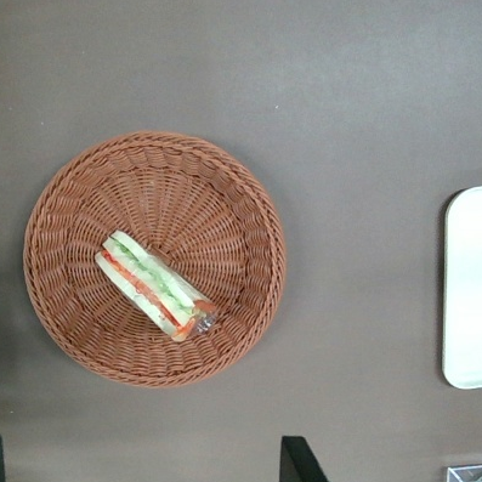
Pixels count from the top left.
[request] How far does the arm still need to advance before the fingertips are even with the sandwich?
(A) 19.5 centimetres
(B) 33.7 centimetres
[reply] B
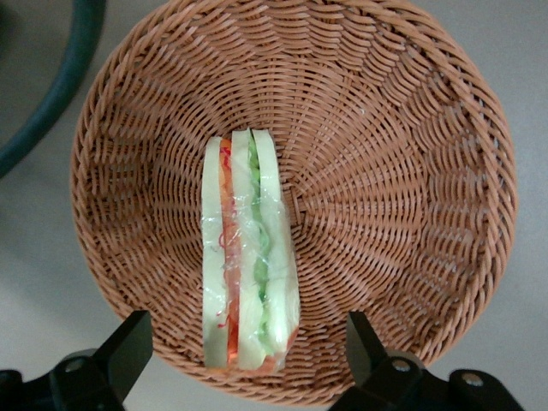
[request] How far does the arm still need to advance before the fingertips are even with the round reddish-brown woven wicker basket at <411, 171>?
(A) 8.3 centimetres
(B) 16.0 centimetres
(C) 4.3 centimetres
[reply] A
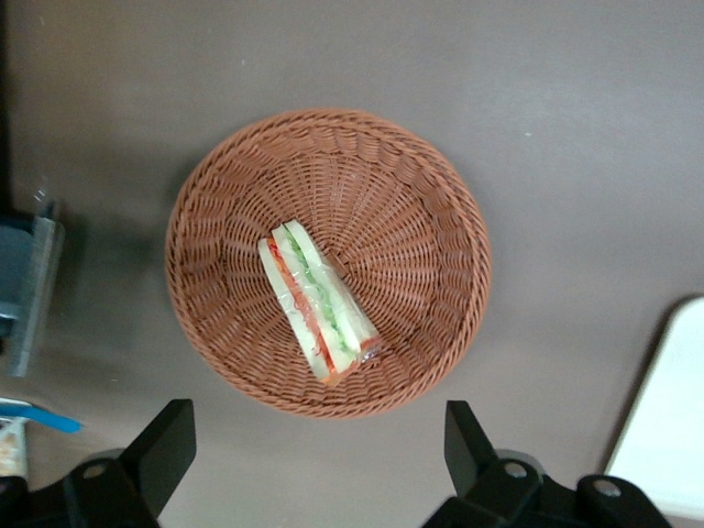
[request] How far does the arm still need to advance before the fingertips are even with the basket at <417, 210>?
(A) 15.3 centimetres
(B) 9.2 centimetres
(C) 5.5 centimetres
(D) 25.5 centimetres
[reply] D
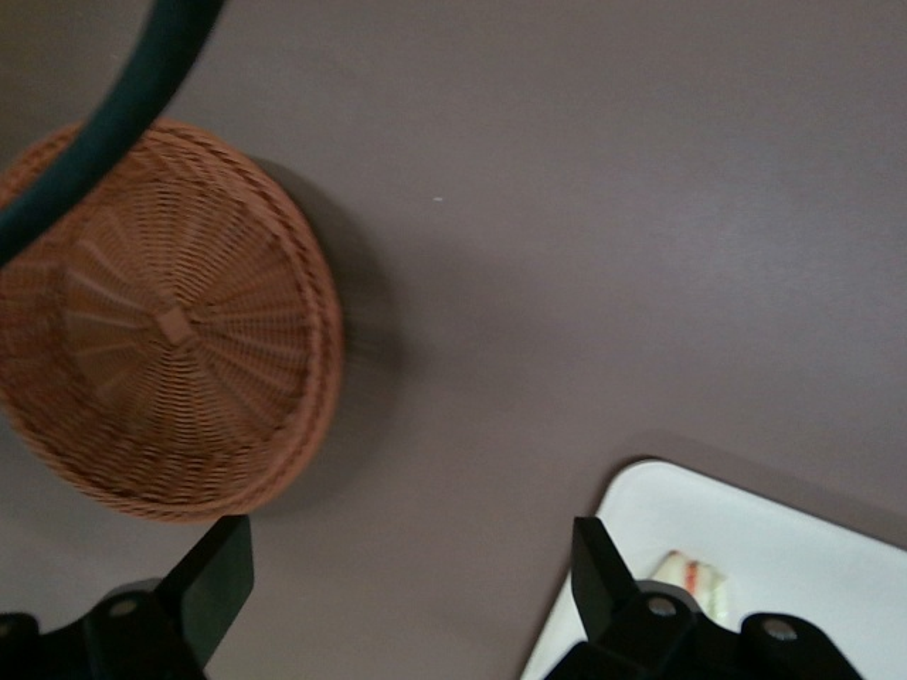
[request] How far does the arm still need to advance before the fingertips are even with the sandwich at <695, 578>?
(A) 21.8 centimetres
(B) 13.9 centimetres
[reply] A
